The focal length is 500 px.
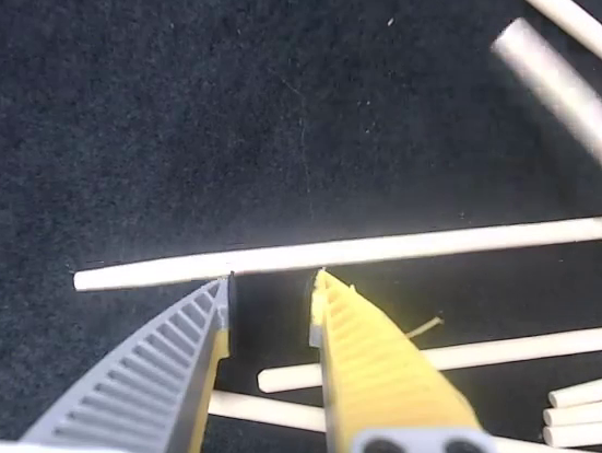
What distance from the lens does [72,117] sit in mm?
127

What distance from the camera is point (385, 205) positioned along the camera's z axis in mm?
134

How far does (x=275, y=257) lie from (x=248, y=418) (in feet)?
0.14

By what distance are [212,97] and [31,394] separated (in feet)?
0.30

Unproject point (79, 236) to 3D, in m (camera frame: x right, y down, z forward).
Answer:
(-0.058, 0.003, 0.129)

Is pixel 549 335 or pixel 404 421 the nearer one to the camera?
pixel 404 421

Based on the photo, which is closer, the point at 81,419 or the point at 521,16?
the point at 81,419

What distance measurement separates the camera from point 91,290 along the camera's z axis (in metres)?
0.13

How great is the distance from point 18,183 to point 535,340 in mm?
144

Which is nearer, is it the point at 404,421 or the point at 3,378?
the point at 404,421

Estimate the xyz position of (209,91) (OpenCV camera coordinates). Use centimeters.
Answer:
(-2.4, -3.5, 12.9)

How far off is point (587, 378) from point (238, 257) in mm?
101

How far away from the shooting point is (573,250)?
5.44 inches

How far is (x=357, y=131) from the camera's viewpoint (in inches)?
5.22

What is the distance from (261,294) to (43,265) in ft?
0.19

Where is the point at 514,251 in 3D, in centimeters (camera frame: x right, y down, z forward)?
(5.8, 0.7, 13.7)

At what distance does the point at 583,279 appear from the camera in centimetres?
13.9

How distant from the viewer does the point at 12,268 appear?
12.8 centimetres

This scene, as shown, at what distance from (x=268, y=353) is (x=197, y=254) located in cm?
3.3

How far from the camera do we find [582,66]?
0.447 ft

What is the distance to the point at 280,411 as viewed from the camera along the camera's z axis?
0.14 metres
